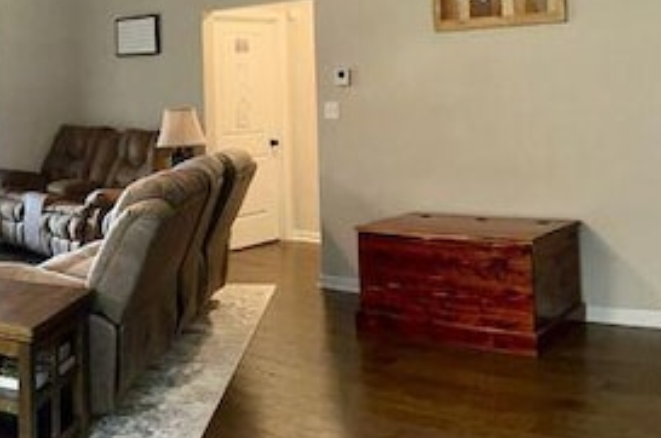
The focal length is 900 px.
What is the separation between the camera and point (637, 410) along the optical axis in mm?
3811

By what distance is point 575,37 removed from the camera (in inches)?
203

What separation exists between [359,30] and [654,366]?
2785 millimetres

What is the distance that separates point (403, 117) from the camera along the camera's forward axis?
19.1 feet

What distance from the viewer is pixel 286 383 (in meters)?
4.13

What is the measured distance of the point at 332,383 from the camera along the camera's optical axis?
13.6 ft

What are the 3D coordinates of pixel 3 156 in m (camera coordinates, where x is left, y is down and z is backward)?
(3.07, -0.59, -8.17)

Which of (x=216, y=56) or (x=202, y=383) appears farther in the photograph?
(x=216, y=56)

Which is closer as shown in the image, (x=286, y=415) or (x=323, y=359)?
(x=286, y=415)

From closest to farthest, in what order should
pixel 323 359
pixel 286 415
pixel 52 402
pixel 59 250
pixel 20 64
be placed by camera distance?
pixel 52 402 < pixel 286 415 < pixel 323 359 < pixel 59 250 < pixel 20 64

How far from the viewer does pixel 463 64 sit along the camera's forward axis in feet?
18.2

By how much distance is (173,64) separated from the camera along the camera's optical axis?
24.4ft

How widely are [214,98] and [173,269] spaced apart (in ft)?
11.2

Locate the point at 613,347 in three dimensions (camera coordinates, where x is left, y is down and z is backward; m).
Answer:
(-1.41, 0.63, -4.75)

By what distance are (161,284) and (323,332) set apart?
132 cm

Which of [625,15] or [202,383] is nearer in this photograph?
[202,383]

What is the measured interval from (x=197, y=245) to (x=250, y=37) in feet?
11.5

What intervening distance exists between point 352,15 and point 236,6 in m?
1.23

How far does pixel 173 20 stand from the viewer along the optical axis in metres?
7.33

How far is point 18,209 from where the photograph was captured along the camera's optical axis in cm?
734

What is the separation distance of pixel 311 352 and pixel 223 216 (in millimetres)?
891

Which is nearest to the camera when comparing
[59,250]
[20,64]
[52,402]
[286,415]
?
[52,402]

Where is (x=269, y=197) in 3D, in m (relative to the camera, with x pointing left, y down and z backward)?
(0.56, -0.20, -8.10)
